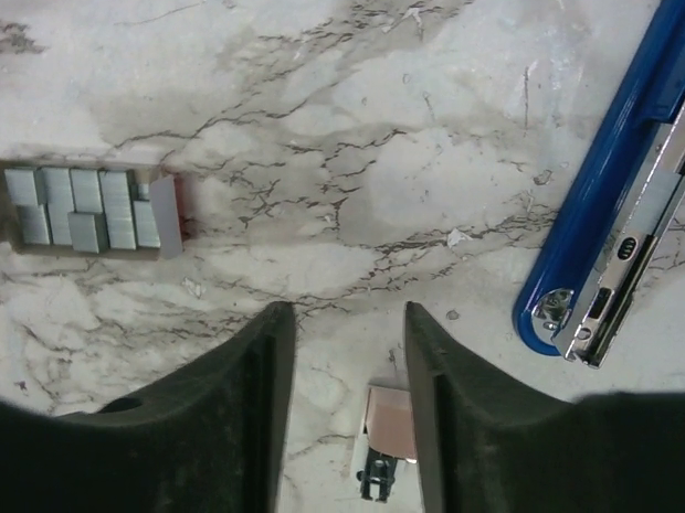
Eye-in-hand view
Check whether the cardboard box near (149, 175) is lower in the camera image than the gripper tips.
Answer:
no
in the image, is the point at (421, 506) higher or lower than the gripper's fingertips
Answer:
lower
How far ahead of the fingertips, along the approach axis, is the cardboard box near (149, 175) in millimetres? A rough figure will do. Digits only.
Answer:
69
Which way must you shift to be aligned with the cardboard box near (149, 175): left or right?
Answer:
left
